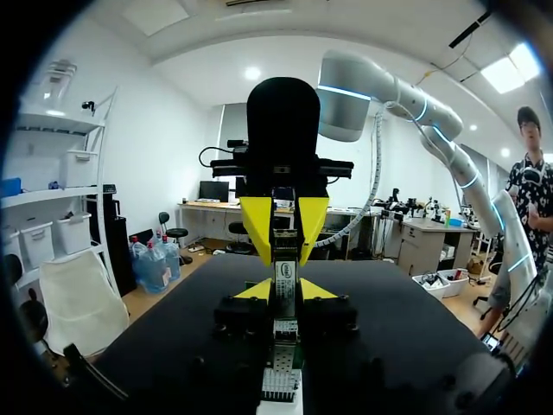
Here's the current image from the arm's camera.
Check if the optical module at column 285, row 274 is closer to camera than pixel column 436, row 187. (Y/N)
Y
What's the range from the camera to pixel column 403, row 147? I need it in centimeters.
257.4
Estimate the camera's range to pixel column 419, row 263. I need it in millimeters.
1475
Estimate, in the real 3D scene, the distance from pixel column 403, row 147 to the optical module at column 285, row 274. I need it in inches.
134.9
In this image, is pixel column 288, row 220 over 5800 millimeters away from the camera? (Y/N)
N
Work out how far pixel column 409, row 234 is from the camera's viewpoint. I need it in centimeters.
165.9
